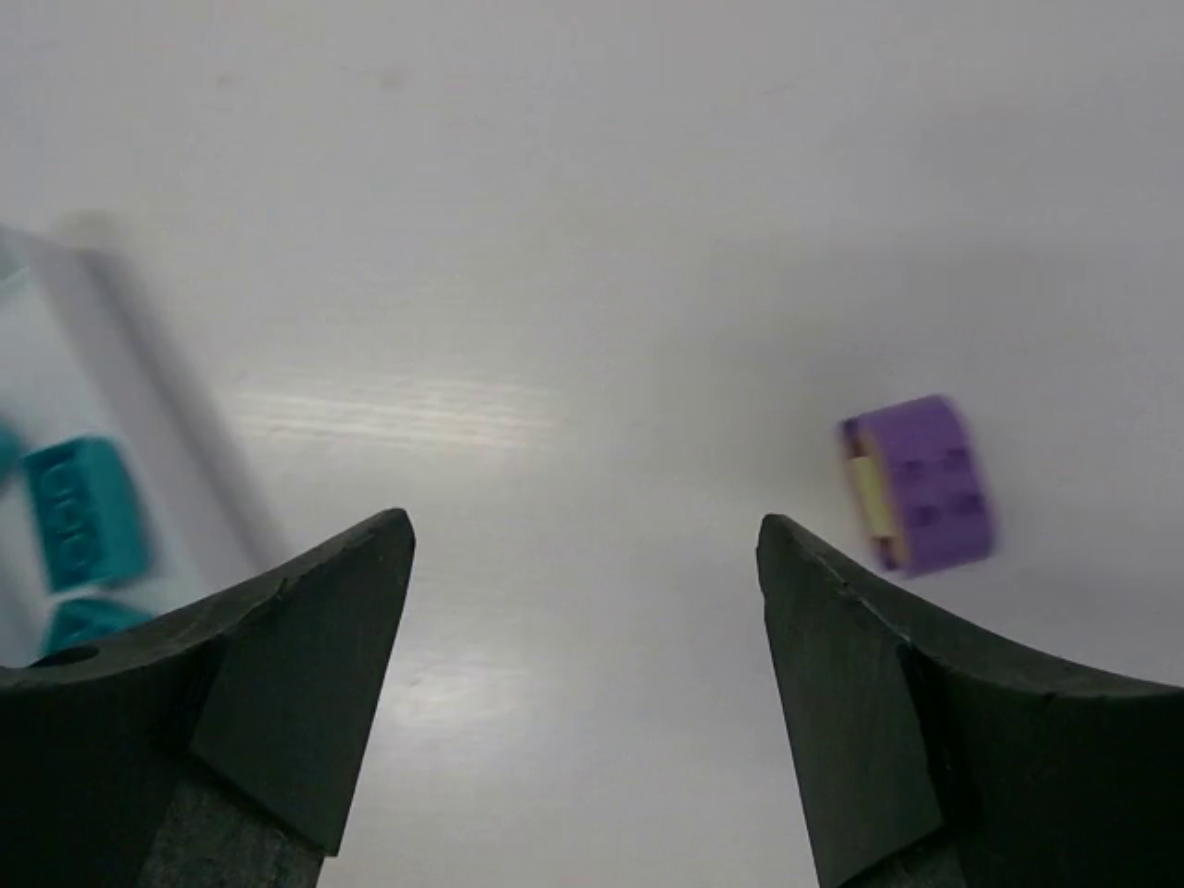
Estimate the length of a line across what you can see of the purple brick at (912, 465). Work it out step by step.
Actual size ≈ 6.0 cm
Endpoints: (894, 405), (945, 567)
Size in pixels = √((945 - 894)² + (567 - 405)²) = 170 px
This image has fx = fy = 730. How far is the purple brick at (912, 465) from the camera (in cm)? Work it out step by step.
Depth = focal length × actual size / size in pixels = 730 × 6.0 / 170 = 25.8 cm
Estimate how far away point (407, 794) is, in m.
0.315
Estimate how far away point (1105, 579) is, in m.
0.295
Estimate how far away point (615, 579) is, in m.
0.312
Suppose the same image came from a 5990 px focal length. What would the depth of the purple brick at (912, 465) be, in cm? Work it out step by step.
Depth = focal length × actual size / size in pixels = 5990 × 6.0 / 170 = 211.4 cm
